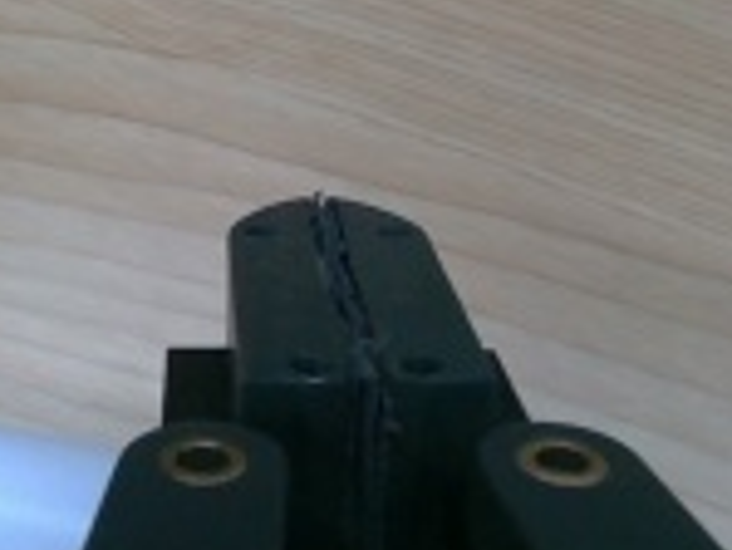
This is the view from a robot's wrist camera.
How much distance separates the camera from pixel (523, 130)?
16.6 cm.
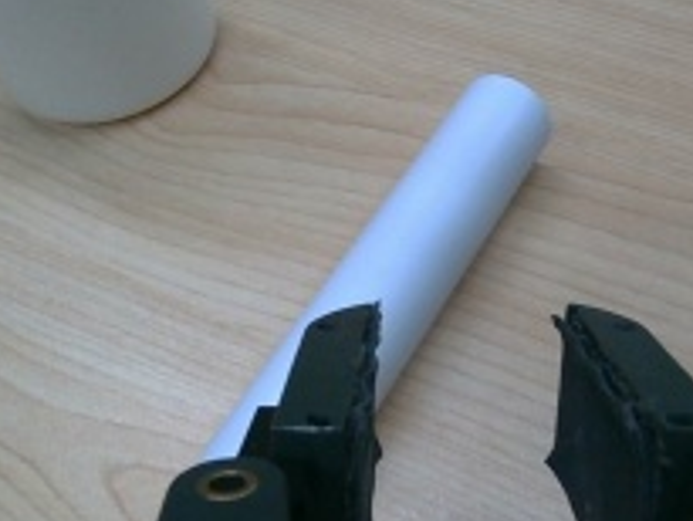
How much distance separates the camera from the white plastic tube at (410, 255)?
16.2 cm.
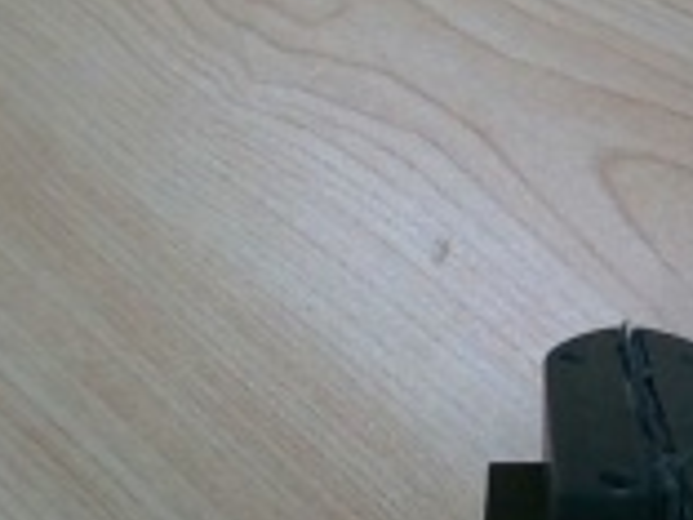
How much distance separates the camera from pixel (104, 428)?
14.6 cm.
